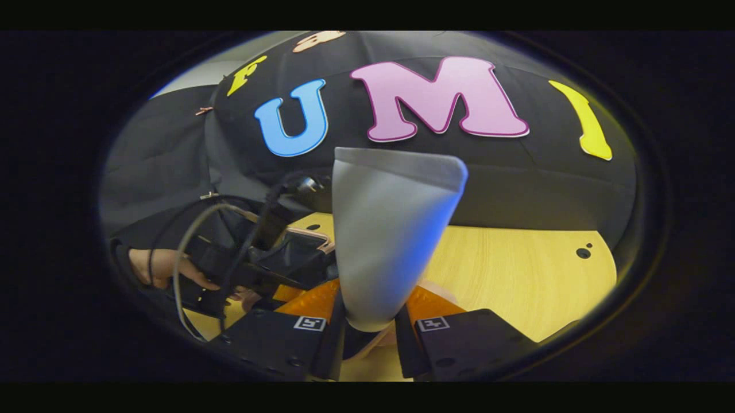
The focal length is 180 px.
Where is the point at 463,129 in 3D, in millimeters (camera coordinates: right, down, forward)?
(204, -218, 273)

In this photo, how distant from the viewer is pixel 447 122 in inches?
11.00

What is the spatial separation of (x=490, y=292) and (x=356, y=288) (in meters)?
0.28

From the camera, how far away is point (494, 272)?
0.25 m

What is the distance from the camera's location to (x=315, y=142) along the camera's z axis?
46.5 centimetres

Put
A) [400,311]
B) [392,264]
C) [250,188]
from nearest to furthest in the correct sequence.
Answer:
[392,264]
[400,311]
[250,188]

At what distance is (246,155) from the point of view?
0.54 meters

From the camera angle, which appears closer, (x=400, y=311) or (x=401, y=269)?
(x=401, y=269)

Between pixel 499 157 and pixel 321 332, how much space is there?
17.13 inches

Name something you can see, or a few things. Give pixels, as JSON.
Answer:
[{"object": "white tube", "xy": [391, 229]}, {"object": "suitcase", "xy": [304, 235]}]

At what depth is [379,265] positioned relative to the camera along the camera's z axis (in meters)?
0.07

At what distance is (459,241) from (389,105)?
16.02 inches

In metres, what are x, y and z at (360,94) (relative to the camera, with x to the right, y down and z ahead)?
(-0.018, -0.354, 0.312)

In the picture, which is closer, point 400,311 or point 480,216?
point 400,311

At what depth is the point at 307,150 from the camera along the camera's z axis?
1.618 ft

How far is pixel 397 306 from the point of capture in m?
0.09

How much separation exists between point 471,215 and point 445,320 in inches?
16.16

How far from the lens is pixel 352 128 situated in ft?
1.28
